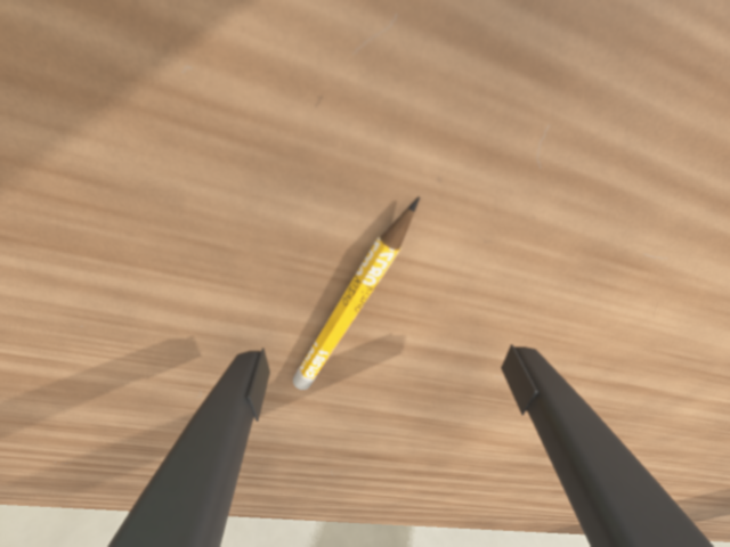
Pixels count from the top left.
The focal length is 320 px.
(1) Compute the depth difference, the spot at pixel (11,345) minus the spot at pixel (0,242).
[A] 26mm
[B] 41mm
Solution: A
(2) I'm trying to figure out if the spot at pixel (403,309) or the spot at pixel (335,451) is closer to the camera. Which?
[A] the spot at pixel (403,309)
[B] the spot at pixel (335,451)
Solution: A
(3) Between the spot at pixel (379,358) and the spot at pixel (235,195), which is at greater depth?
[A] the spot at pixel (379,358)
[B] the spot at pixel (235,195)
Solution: A
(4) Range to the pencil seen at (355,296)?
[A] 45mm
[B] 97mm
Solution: B
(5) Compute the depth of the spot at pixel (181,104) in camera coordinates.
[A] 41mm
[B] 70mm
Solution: B
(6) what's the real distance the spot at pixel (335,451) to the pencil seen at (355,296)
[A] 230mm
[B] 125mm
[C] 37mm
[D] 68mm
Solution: B
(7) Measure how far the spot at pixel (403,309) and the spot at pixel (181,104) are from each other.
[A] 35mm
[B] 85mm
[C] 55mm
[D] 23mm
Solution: B
